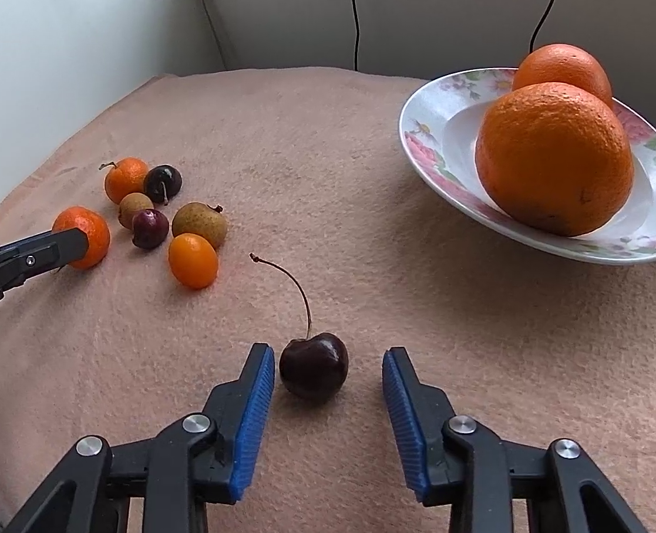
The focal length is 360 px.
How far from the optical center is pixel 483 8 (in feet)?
0.996

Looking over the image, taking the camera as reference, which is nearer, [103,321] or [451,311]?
[451,311]

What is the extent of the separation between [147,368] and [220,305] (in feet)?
0.155

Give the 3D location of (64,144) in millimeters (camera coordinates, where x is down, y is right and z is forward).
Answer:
(-155, -335, 351)

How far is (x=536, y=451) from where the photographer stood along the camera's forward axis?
0.221ft

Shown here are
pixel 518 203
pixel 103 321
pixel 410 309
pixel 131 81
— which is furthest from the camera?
pixel 131 81

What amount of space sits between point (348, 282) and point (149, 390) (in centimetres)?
10.4

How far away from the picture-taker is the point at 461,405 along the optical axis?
117 millimetres

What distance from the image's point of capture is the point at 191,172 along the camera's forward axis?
24.8 cm

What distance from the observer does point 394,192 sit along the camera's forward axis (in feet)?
0.644

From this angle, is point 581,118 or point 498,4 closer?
point 581,118

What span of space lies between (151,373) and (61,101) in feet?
1.343

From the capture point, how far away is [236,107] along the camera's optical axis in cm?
30.2

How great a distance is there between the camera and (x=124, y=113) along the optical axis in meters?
0.377

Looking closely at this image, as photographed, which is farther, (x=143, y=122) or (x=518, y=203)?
(x=143, y=122)

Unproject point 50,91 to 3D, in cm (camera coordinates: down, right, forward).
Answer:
(-21.7, -34.6, 31.0)

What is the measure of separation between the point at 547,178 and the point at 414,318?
0.077 m

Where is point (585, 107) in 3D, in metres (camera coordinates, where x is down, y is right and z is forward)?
(-0.058, 0.094, 0.097)

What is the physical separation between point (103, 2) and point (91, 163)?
0.253 m

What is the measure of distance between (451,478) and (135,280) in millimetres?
188

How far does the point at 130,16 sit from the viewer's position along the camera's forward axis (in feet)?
1.193

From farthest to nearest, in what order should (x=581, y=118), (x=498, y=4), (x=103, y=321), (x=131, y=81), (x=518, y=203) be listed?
(x=131, y=81), (x=498, y=4), (x=103, y=321), (x=518, y=203), (x=581, y=118)

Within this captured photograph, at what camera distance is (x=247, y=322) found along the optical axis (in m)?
0.157
